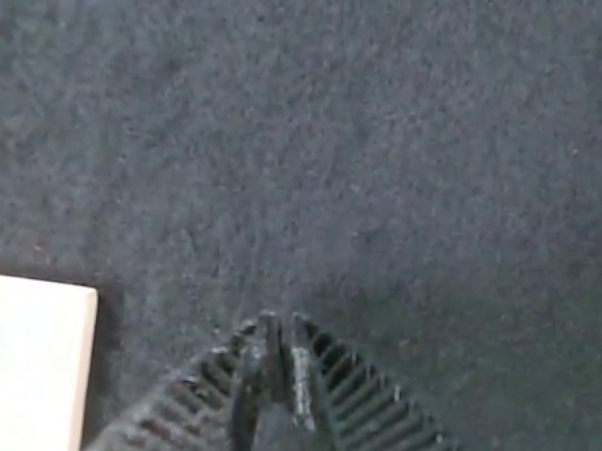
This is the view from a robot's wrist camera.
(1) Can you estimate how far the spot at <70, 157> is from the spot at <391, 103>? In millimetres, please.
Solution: 70
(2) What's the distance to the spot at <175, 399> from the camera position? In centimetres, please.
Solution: 10.2
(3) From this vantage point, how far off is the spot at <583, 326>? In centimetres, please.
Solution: 13.9
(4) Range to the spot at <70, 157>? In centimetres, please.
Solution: 13.7
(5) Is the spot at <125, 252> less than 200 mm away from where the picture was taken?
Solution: yes
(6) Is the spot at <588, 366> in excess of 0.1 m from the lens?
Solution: yes
